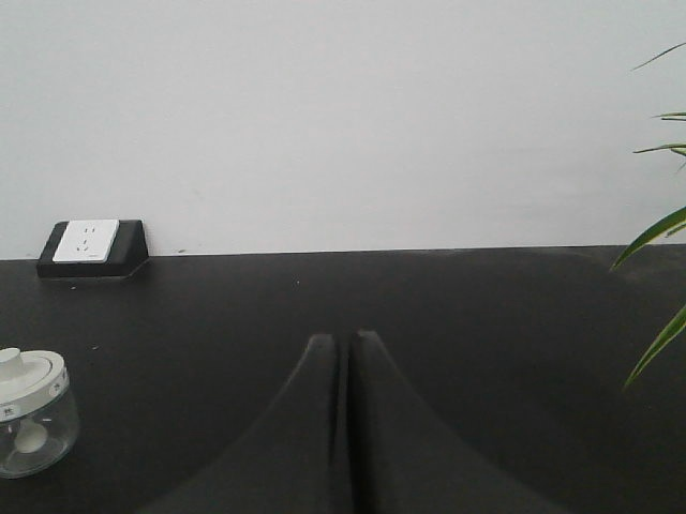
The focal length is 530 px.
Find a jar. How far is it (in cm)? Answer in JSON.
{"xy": [32, 412], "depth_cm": 41.9}
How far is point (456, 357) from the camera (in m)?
0.58
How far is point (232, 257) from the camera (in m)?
0.90
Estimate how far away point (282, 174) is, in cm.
86.8
